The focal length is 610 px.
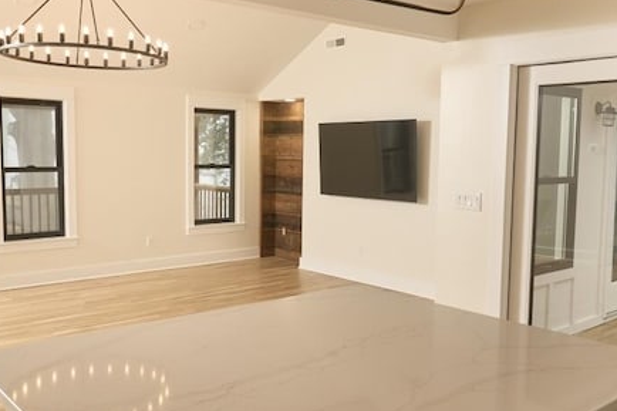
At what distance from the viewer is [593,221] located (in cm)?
423

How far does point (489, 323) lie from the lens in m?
2.04

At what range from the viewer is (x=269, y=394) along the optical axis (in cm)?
137

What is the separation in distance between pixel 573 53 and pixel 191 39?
165 inches

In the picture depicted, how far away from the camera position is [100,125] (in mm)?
7361

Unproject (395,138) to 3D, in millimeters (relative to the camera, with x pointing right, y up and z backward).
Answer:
(949, 726, -6686)

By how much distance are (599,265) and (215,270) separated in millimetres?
4942

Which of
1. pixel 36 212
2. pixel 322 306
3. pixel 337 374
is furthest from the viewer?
pixel 36 212

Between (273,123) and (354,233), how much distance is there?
2.43m

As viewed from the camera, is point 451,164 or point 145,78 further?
point 145,78

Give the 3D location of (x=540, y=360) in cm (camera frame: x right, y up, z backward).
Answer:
(62, -42, -165)

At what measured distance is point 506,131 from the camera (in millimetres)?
4790

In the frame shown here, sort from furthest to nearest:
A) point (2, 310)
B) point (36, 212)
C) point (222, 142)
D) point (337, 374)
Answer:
1. point (222, 142)
2. point (36, 212)
3. point (2, 310)
4. point (337, 374)

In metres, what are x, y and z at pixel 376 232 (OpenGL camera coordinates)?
(0.79, -0.31, -7.16)

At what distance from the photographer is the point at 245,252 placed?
887 centimetres

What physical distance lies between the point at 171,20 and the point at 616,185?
4.62 metres

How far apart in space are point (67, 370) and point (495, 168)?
13.2 ft

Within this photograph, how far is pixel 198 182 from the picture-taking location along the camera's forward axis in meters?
8.53

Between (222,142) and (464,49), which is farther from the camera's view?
(222,142)

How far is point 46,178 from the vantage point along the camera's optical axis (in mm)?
7165

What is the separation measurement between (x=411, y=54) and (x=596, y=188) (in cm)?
290

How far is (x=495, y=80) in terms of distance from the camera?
487cm
